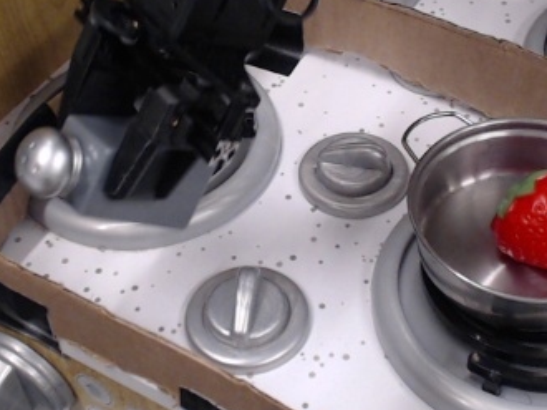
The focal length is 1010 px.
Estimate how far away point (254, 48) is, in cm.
37.8
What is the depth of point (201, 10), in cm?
35.0
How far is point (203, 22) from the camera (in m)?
0.35
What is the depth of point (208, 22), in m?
0.35
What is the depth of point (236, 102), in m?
0.34
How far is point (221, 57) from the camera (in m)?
0.36
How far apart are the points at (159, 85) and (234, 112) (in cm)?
3.8
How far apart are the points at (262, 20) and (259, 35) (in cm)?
0.6
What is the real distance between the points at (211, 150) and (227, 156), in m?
0.007
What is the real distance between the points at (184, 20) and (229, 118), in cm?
3.8
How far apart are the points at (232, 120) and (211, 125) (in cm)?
1.0
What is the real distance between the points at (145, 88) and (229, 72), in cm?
4.0
